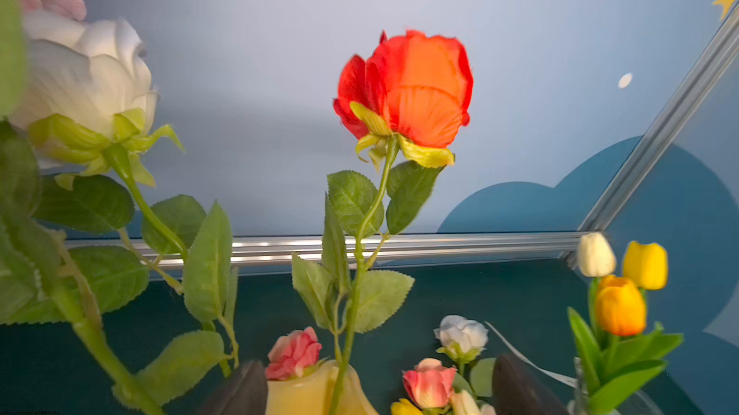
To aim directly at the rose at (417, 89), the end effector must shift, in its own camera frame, up.
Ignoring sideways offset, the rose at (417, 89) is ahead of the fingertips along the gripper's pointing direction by 3.5 in.
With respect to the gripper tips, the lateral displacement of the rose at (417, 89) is 0.7 in to the right.
